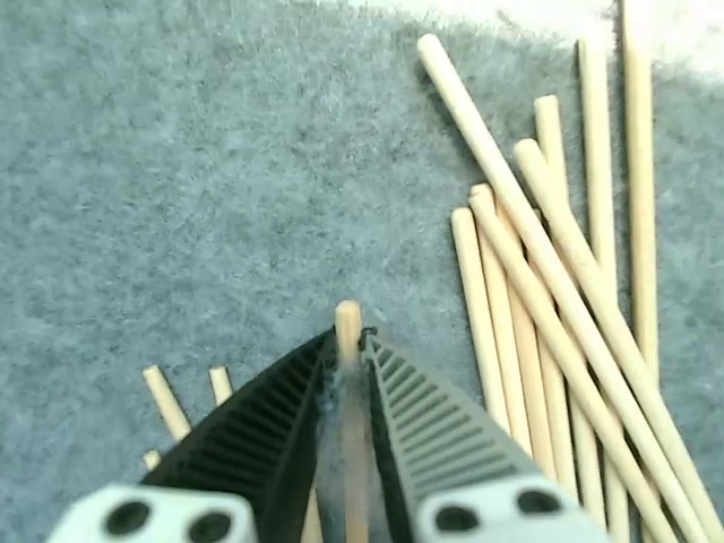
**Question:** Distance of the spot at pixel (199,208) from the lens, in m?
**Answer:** 0.138

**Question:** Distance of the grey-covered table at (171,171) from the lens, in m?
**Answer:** 0.136

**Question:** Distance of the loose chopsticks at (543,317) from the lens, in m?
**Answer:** 0.138

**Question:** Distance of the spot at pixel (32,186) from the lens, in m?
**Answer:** 0.137

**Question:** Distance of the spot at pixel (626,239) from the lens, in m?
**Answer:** 0.140

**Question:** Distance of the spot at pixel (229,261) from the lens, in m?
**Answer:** 0.142

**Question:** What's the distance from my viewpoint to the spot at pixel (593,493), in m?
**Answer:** 0.154

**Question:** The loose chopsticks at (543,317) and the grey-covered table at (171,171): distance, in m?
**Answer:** 0.107

